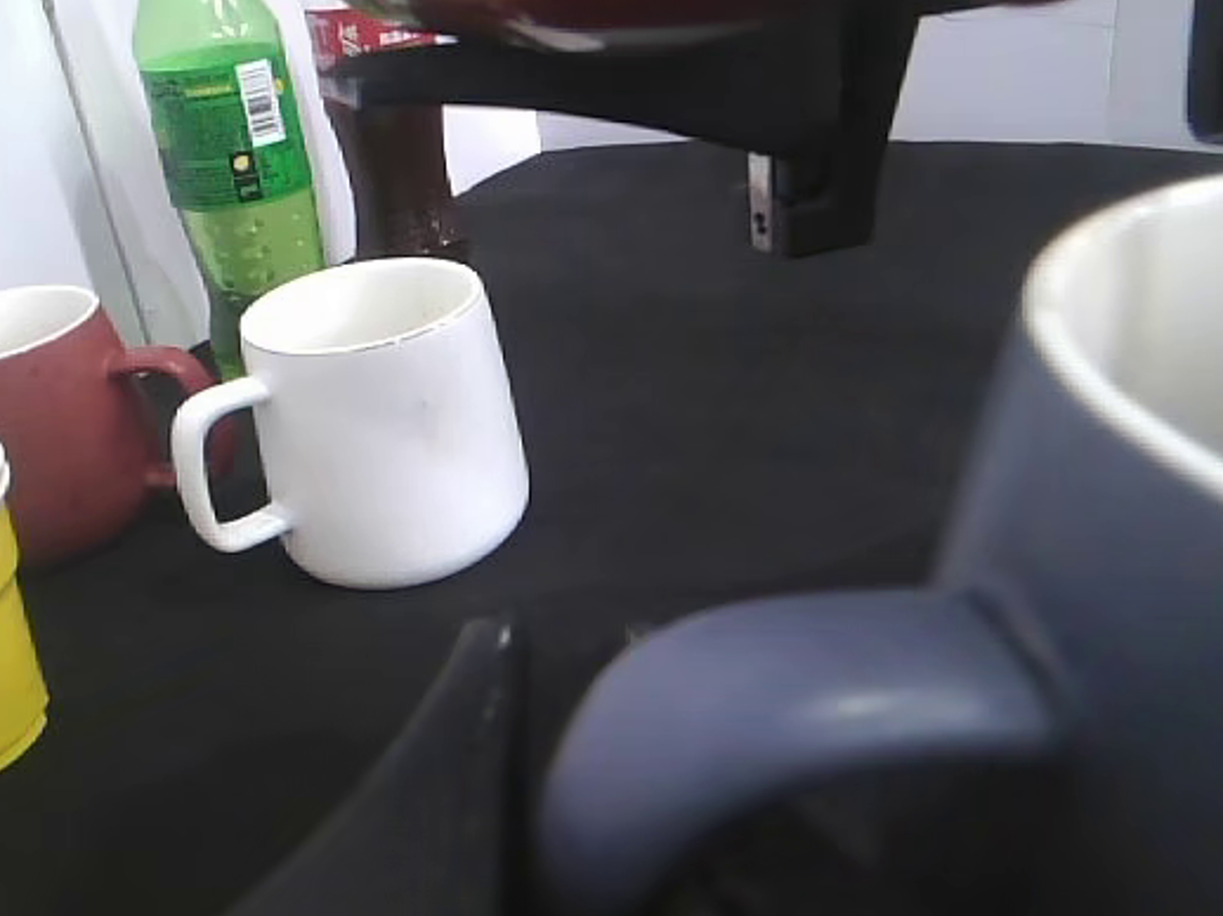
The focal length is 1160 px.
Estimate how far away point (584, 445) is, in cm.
45.0
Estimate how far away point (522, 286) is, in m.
0.616
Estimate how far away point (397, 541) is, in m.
0.373
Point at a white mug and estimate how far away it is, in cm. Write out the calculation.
Position in the image: (381, 426)
Edge pixels: (176, 465), (512, 398)
Size in the image = √((512 − 176)² + (465 − 398)²) = 343 px
Physical size ≈ 11.1 cm
Distance = focal length × physical size / size in the image = 1160 × 11.1 / 343 = 37.5 cm
